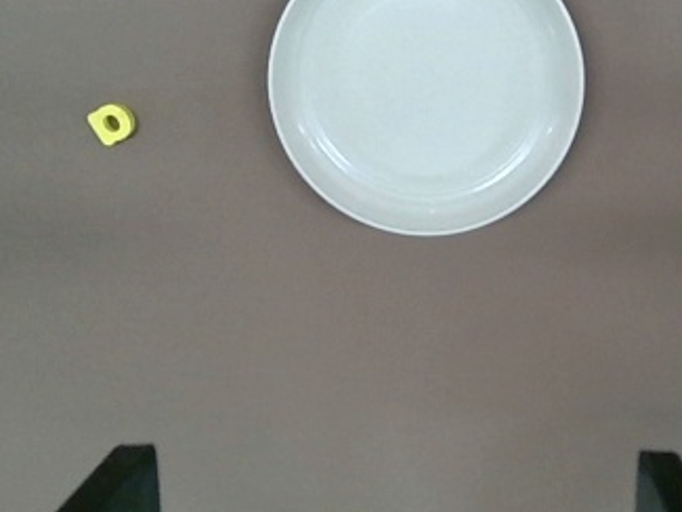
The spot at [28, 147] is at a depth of 0.576 m.
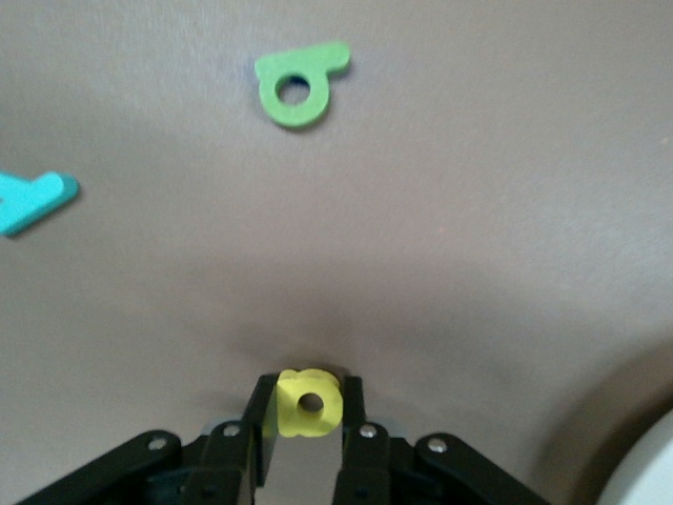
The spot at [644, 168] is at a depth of 0.152 m.
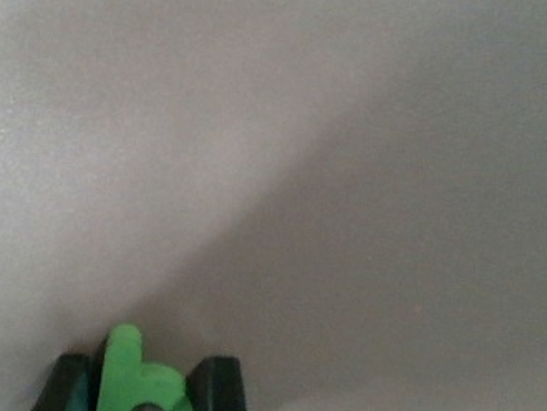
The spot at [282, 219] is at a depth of 0.157 m.
